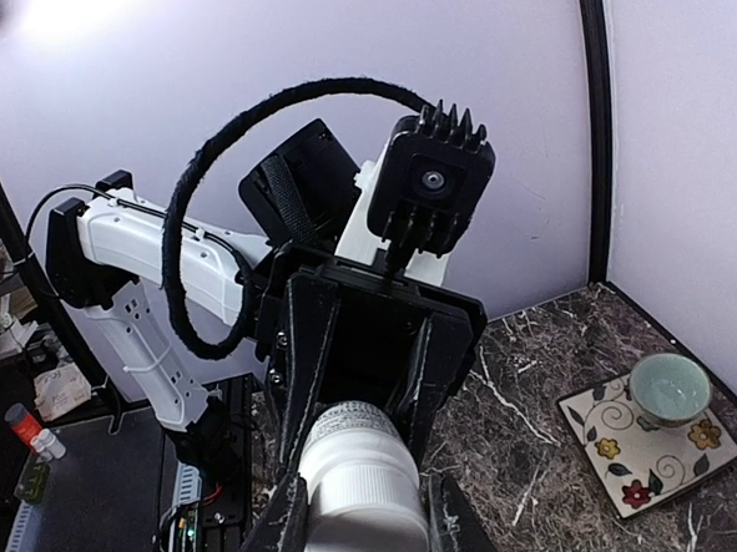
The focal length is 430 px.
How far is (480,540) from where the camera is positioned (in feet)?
0.21

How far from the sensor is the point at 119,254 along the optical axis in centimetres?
32.2

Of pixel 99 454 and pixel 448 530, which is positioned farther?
pixel 99 454

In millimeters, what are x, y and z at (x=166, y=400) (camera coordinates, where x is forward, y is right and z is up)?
(452, -238, -147)

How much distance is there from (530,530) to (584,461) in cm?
11.9

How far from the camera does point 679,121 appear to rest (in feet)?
1.59

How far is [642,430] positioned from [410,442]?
0.51 m

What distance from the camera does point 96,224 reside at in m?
0.31

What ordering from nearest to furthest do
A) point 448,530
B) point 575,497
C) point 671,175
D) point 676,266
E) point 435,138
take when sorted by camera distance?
point 448,530
point 435,138
point 575,497
point 671,175
point 676,266

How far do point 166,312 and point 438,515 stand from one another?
0.69m

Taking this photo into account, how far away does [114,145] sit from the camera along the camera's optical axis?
1.712 feet

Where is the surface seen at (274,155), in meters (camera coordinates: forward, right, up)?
(0.236, -0.054, 0.070)

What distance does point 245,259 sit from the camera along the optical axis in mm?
302

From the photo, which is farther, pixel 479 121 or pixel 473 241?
pixel 473 241

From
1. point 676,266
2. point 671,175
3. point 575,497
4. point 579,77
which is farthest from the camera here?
point 579,77

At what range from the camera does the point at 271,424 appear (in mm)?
647

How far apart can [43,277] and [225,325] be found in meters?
0.34

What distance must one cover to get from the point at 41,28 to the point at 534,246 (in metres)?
0.90

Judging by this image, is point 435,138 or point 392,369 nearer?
point 435,138

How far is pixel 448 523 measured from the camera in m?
0.07

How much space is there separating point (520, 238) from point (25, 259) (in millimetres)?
864

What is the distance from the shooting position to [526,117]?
64.4cm

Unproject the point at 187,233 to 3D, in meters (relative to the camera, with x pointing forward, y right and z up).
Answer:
(0.311, -0.141, 0.033)
